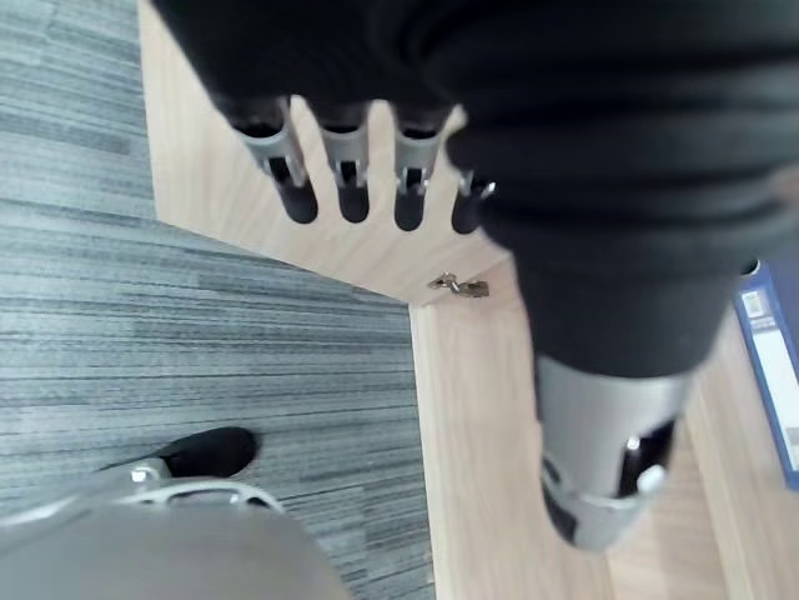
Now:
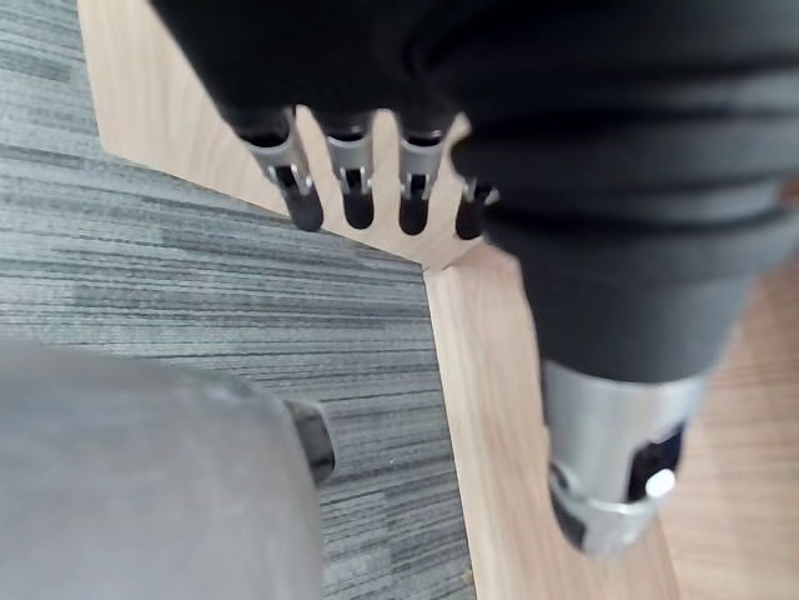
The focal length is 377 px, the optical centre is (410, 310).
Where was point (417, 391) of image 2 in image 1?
[396, 406]
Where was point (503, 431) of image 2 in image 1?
[463, 443]
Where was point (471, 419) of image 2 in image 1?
[437, 432]
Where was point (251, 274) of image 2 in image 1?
[266, 309]
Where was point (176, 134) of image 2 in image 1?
[215, 217]
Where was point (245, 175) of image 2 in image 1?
[264, 241]
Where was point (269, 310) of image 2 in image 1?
[278, 339]
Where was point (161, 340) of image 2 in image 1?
[196, 363]
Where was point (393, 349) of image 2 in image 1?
[378, 370]
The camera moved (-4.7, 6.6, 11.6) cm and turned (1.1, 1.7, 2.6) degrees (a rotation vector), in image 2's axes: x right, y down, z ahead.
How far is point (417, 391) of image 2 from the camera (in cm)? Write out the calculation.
Same point in image 1: (396, 406)
Lens distortion: small
With the camera's turn undone = (396, 406) rotated by (-1.1, -1.7, -2.6) degrees = (389, 415)
Shift in x = 389 - 417 = -28 px
Pixels from centre = 389 - 410 = -21 px
Depth = (focal length * move right - pixels from centre * move ahead) / shift = (377 * (-4.7) - (-21) * 11.6) / (-28) = (-1771.9 - (-243.6)) / (-28) = -1528.3 / (-28) = 54.6 cm
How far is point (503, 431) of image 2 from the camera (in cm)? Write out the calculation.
Same point in image 1: (463, 443)
Lens distortion: small
With the camera's turn undone = (463, 443) rotated by (-1.1, -1.7, -2.6) degrees = (458, 448)
Shift in x = 458 - 503 = -45 px
Pixels from centre = 458 - 410 = 48 px
Depth = (focal length * move right - pixels from centre * move ahead) / shift = (377 * (-4.7) - 48 * 11.6) / (-45) = (-1771.9 - 556.8) / (-45) = -2328.7 / (-45) = 51.7 cm
